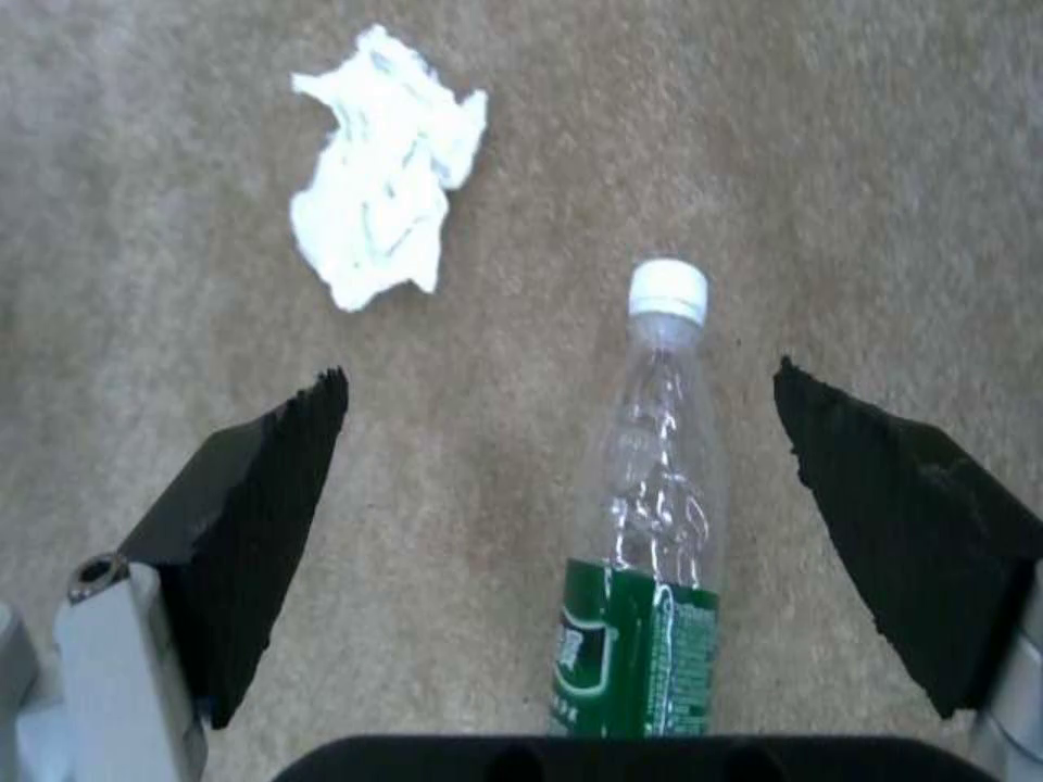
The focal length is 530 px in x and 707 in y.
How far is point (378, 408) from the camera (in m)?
0.265
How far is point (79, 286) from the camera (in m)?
0.310
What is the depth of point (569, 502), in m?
0.240
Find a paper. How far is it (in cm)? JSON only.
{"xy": [379, 206], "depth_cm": 25.8}
